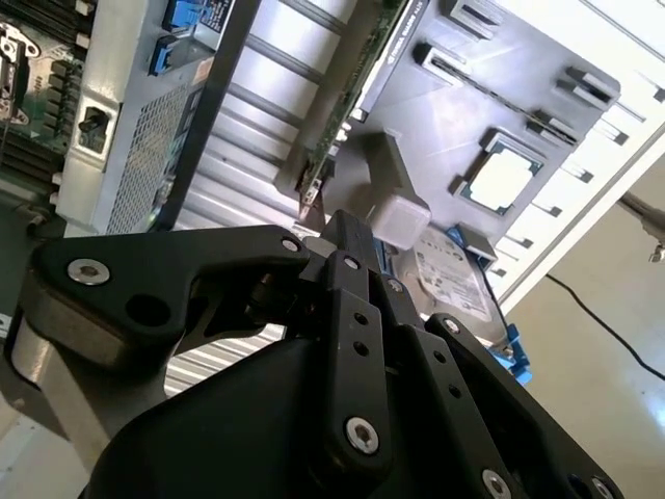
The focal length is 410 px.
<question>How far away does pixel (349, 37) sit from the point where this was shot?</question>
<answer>0.306 m</answer>
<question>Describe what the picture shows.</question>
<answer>A black robotic gripper reaches down over computer parts, with its fingers close to the edge of a green circuit board.</answer>
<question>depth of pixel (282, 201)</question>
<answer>0.383 m</answer>
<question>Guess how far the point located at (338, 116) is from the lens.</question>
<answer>0.283 m</answer>
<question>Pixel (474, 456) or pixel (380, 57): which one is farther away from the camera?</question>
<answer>pixel (380, 57)</answer>
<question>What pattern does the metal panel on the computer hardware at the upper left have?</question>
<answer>A fine mesh of small holes</answer>
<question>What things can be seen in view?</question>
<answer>A black gripper, a green circuit board, a tray with a hard drive and a metal-topped chip, other computer hardware, and a black cable.</answer>
